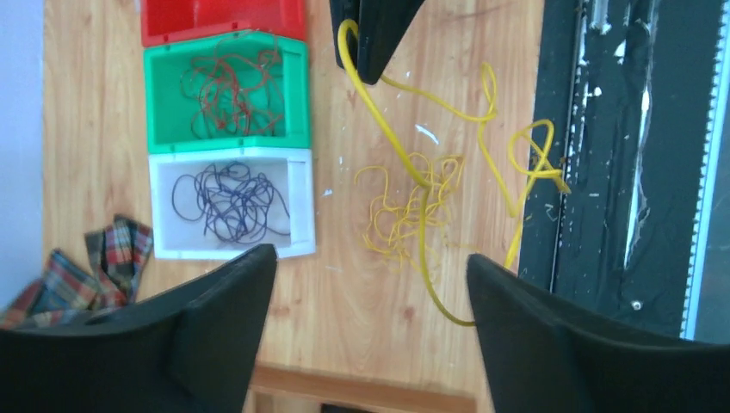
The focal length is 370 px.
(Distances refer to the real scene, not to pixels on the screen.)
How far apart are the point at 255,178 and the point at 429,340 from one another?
292mm

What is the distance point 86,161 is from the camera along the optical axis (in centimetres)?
55.0

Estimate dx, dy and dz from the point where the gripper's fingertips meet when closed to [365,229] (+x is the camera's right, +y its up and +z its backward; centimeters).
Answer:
(-0.7, -0.4, -29.6)

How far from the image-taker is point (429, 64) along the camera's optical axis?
0.416 metres

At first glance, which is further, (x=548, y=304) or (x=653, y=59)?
(x=653, y=59)

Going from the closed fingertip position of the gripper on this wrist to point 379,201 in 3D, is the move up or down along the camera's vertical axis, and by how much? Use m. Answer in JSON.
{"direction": "up", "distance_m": 0.029}

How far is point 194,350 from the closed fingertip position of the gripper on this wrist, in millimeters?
76

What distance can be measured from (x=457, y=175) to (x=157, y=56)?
36.4 cm

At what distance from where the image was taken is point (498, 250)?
40.8cm

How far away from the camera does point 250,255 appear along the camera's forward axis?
0.420 ft

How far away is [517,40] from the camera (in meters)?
0.391

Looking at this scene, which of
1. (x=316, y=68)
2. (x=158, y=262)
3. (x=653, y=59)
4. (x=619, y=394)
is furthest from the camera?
(x=158, y=262)

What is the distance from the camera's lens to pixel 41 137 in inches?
22.40

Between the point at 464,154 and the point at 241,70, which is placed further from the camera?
the point at 241,70

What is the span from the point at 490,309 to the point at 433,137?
0.321 m

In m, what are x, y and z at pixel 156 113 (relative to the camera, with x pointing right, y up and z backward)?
(-0.248, 0.112, -0.424)

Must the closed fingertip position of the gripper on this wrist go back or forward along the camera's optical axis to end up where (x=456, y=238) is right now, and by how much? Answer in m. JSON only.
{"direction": "forward", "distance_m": 0.269}

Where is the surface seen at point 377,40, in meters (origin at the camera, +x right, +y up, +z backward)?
(0.002, 0.049, -0.107)

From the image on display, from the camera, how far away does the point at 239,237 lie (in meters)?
0.464

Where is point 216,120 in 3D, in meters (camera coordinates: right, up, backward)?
(-0.202, 0.118, -0.482)

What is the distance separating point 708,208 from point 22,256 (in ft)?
2.901

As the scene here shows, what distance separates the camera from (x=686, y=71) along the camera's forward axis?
35.2cm

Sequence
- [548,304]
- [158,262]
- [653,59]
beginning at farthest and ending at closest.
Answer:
[158,262] → [653,59] → [548,304]

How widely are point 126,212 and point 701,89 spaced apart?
706 mm

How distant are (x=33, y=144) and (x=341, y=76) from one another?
49.8 cm

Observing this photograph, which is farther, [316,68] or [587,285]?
[316,68]

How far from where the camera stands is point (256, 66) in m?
0.432
